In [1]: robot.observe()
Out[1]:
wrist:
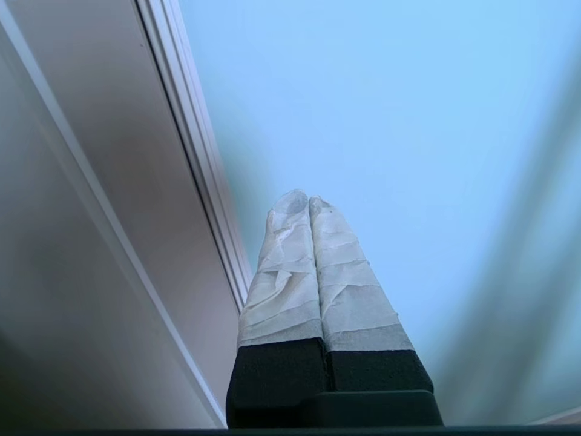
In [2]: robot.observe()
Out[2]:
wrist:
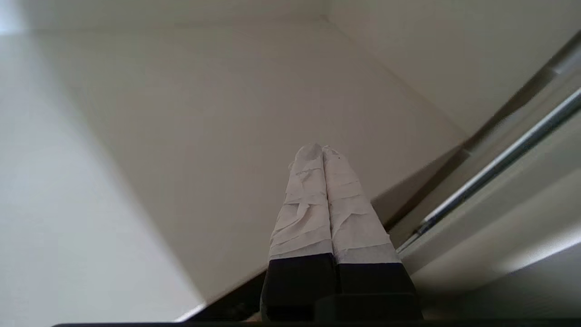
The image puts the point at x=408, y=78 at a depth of 64.1 centimeters.
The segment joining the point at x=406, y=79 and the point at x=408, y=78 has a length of 0.3 centimeters.
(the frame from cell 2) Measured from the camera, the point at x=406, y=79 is 64.2 centimeters away.
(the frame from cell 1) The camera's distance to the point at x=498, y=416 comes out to 65.5 centimeters.
